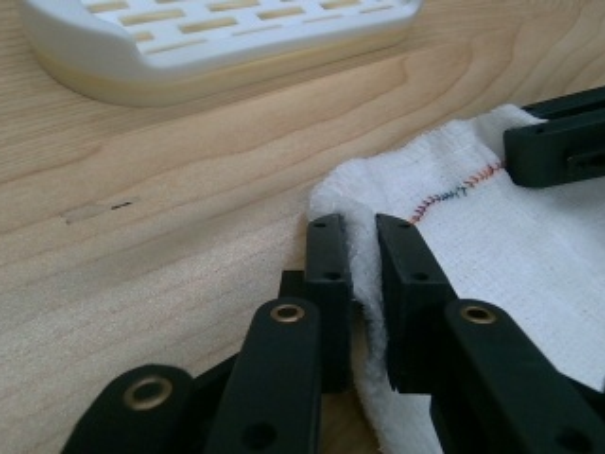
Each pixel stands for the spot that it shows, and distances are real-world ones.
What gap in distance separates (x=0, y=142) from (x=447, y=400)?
130 mm

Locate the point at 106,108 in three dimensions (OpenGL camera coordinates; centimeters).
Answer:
(-6.2, 3.7, -13.1)

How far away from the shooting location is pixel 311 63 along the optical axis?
0.164m

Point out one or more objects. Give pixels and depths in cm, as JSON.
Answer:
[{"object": "white cloth", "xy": [543, 275], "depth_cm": 12.0}]

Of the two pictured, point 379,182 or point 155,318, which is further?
point 379,182

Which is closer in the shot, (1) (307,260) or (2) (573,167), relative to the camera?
(1) (307,260)

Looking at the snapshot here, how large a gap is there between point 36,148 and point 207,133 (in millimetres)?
48

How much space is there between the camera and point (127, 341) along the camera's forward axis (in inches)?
3.77

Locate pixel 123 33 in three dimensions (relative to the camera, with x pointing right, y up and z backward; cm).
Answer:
(-4.9, 5.3, -11.4)

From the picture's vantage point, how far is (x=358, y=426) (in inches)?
3.29

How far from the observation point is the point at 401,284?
0.246 feet

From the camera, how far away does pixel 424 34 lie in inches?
7.97

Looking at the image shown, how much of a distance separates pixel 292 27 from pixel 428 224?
91mm

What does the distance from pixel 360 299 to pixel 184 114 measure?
8.8 cm

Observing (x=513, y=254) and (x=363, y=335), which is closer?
(x=363, y=335)

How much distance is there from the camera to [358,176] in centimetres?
12.1

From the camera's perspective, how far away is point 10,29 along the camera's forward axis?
0.459 ft

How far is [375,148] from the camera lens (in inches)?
5.88
